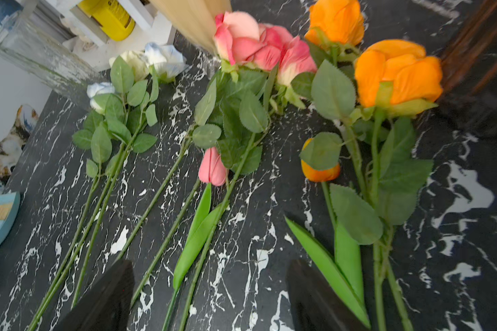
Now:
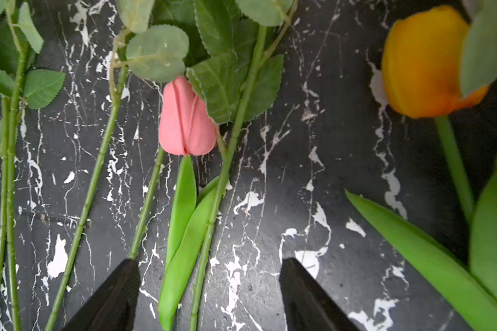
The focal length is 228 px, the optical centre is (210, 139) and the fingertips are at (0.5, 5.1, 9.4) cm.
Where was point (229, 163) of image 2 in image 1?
[230, 193]
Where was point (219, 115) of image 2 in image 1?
[226, 164]
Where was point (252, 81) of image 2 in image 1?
[246, 155]
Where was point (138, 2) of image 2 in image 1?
[203, 113]
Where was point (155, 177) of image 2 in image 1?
[190, 198]
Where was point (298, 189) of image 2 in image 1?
[263, 214]
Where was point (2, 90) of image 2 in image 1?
[125, 140]
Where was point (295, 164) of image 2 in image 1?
[263, 200]
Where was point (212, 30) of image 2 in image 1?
[229, 129]
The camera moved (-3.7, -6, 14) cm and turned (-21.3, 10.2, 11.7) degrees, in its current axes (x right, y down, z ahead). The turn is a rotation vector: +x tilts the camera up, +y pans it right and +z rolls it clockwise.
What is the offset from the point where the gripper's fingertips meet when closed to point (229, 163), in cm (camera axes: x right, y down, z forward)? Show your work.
In image 1: (230, 193)
Lens distortion: small, but non-square pixels can throw off triangulation
Depth ~ 14.4 cm
Right of the camera = (x - centre x) * depth / focal length = (229 - 210) * 14.4 / 228 = 1.2 cm
Down from the camera = (y - centre y) * depth / focal length = (163 - 139) * 14.4 / 228 = 1.5 cm
From the fingertips = (right, down, depth) - fingertips = (1.2, 1.5, 14.4) - (0.5, 5.1, 9.4) = (0.7, -3.6, 5.0) cm
Would closing now pinch that exact spot? no
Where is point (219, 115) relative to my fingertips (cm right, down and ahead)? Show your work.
In image 1: (226, 164)
Lens distortion: small
With the camera's turn undone = (226, 164) rotated by (21.3, -10.2, -11.7) degrees = (181, 78)
Disparity in x = 181 - 219 = -38 px
Pixels from centre = 181 - 210 = -29 px
Depth = (focal length * move right - pixels from centre * move ahead) / disparity = (228 * (-3.7) - (-29) * 14) / (-38) = (-843.6 - (-406)) / (-38) = -437.6 / (-38) = 11.5 cm
Right of the camera = (x - centre x) * depth / focal length = (219 - 210) * 11.5 / 228 = 0.5 cm
Down from the camera = (y - centre y) * depth / focal length = (115 - 139) * 11.5 / 228 = -1.2 cm
From the fingertips = (right, down, depth) - fingertips = (0.5, -1.2, 11.5) - (0.5, 5.1, 9.4) = (0.0, -6.3, 2.1) cm
Would closing now pinch that exact spot? no
